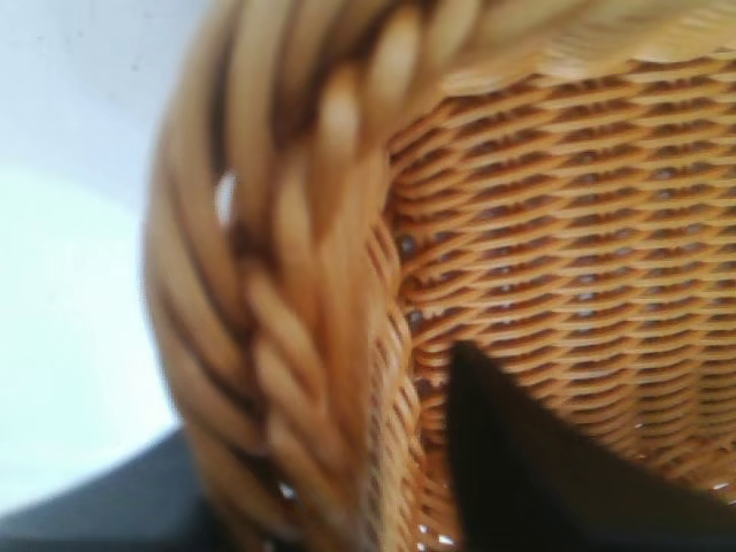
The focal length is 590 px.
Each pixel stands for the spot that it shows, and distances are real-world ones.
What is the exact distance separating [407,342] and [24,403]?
97 mm

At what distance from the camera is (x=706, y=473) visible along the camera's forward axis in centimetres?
18.5

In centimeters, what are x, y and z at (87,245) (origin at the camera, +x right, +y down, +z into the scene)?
(-6.7, -0.4, 14.0)

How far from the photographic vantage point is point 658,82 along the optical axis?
137mm

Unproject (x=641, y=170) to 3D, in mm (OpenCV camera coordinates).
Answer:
(64, -22, 144)

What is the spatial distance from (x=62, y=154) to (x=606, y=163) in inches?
4.87

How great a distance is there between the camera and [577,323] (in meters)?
0.157

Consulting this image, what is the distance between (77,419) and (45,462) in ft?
0.051

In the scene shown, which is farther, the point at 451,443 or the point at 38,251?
the point at 38,251

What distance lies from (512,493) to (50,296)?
0.117 m

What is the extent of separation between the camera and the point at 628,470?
0.072 metres

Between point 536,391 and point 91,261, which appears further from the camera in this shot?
point 536,391

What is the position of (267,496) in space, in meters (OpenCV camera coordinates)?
(-0.015, 0.033, 0.083)

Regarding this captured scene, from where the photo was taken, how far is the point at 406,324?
0.146 m

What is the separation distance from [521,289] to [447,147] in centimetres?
4.2

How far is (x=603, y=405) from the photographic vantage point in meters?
0.169

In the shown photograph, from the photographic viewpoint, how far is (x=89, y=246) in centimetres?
14.0

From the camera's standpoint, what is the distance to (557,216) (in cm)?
14.3

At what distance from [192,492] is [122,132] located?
93mm

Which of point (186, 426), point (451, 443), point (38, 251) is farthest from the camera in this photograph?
point (38, 251)

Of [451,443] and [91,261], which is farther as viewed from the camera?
[91,261]

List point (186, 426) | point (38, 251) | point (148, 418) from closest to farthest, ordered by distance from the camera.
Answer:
point (186, 426), point (38, 251), point (148, 418)

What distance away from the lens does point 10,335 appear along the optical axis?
14.3 centimetres
